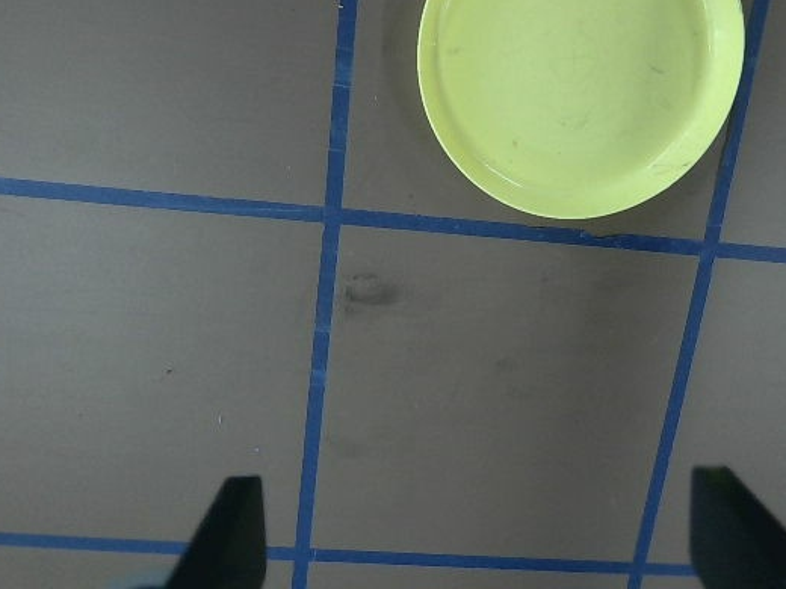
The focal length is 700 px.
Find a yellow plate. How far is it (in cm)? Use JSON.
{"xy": [582, 30], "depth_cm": 40.0}
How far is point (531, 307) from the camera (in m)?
0.443
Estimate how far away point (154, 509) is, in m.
0.460
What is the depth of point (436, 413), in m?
0.457
